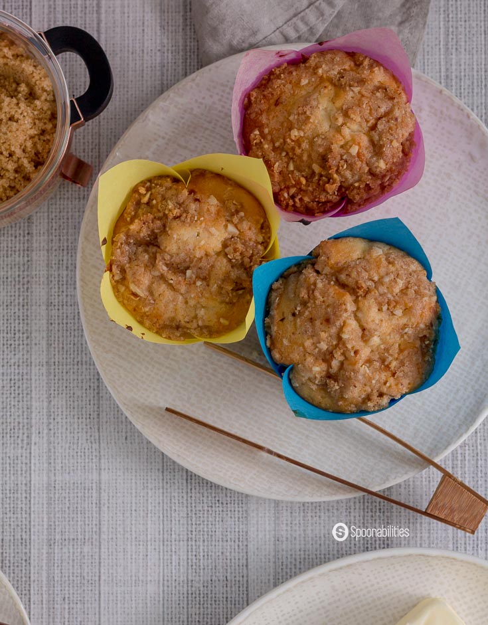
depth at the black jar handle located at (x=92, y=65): 17.1 inches.
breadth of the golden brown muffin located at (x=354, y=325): 3.0 inches.
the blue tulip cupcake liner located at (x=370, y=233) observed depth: 16.8 inches.
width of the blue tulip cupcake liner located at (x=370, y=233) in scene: 3.1 inches.
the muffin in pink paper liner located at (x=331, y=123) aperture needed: 3.7 inches.
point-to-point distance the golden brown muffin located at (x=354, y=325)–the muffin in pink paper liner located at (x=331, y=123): 3.5 inches.
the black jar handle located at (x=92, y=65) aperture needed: 1.0 inches.
